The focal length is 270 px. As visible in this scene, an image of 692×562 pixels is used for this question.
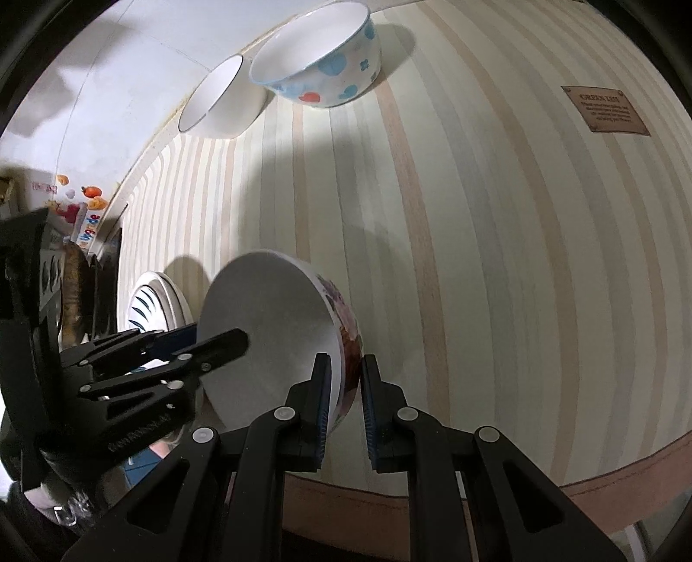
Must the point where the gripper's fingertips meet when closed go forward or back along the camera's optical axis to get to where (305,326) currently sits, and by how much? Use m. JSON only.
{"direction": "forward", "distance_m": 0.028}

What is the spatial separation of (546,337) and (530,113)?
0.146 meters

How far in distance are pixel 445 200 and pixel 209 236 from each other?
0.752 ft

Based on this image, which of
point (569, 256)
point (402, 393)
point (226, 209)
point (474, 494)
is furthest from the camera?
point (226, 209)

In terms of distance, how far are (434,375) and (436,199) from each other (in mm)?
105

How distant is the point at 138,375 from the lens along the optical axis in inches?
3.59

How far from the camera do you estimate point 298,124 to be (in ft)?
0.672

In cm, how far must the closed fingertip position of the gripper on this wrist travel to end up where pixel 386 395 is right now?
4.7

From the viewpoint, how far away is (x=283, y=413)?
7.4 centimetres

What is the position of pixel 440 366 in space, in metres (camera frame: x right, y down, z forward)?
(0.055, 0.042, 0.143)

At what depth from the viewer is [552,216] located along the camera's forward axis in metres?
0.114

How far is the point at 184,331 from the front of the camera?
0.515ft

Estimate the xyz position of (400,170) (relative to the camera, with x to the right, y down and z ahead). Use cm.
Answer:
(3.7, -8.1, 16.0)

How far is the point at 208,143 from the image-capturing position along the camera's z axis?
0.282m

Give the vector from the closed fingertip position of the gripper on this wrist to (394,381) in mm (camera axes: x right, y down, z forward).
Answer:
(29, 17, 26)

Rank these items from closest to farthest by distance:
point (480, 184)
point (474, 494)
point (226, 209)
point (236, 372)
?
point (474, 494), point (480, 184), point (236, 372), point (226, 209)

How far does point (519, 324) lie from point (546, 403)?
5.1cm

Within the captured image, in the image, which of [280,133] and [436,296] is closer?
[436,296]

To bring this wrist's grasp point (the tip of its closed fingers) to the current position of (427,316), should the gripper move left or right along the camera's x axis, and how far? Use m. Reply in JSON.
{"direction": "right", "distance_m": 0.046}

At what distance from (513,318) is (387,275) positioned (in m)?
0.079

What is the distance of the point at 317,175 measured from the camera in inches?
7.51

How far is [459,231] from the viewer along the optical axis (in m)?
0.141

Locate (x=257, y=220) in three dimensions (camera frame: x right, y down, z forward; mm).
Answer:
(-75, -63, 218)

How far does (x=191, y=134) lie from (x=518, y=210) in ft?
0.977

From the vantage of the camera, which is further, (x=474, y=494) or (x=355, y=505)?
(x=355, y=505)

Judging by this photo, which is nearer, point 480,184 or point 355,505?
point 480,184

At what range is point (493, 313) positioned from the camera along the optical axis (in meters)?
0.130
